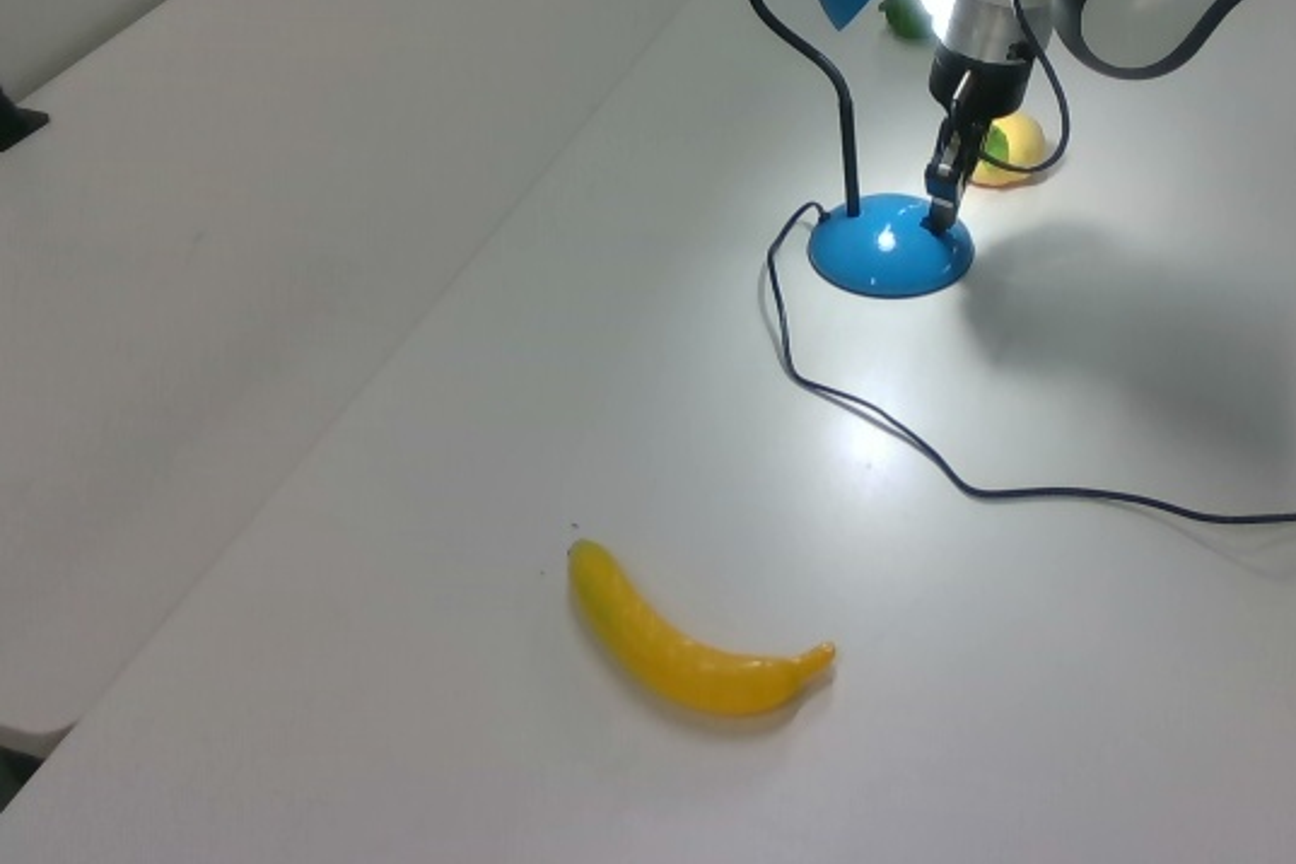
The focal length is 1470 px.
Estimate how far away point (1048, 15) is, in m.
1.047
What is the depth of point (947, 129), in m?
1.112
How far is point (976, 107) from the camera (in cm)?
109.4
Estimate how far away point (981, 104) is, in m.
1.092
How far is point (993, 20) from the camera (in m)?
1.037
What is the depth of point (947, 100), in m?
1.101
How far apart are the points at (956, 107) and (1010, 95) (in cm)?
4.0
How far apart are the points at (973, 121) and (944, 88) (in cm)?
3.4
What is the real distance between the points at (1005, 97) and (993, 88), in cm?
1.5
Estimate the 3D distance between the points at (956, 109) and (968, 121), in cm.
1.3
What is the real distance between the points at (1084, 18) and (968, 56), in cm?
16.7
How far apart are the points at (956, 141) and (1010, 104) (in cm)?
4.8
